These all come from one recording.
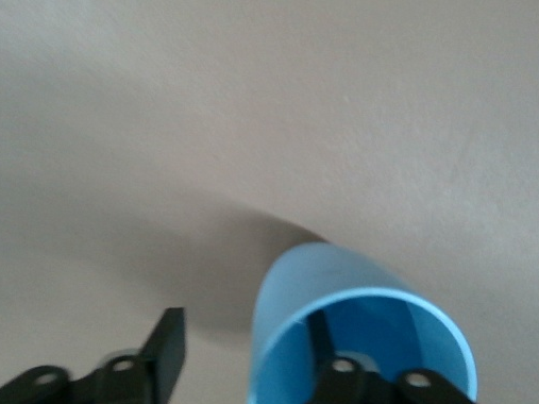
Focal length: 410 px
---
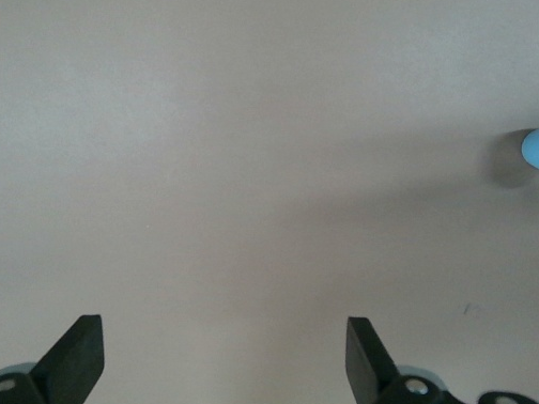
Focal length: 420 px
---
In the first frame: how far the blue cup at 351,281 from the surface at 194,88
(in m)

0.131m.

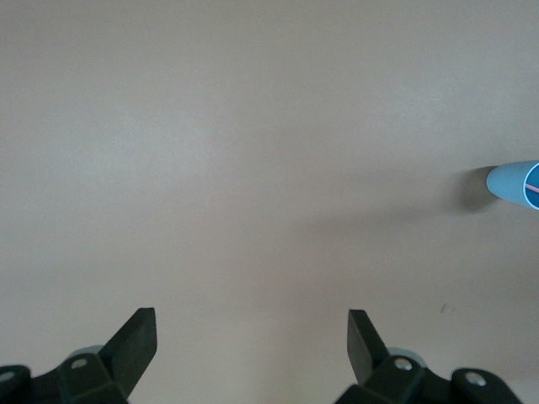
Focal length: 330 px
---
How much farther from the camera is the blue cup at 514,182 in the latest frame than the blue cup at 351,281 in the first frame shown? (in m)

0.374m.

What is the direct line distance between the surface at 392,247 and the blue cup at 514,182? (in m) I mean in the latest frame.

0.217m.

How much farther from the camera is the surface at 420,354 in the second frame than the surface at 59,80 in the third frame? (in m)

0.104m.

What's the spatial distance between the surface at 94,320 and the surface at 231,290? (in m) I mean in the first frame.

0.077m.

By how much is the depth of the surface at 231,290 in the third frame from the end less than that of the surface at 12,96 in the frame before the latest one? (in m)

0.322m.

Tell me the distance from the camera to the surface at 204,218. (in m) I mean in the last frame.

0.589m.

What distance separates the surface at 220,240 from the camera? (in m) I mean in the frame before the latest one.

0.604m.

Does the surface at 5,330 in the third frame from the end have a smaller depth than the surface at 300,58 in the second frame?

Yes.

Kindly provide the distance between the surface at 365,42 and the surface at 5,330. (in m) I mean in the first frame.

0.246m.

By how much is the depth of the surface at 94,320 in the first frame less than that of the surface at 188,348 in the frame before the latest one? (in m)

0.407m.

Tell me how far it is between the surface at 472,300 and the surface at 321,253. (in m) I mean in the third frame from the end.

0.106m.

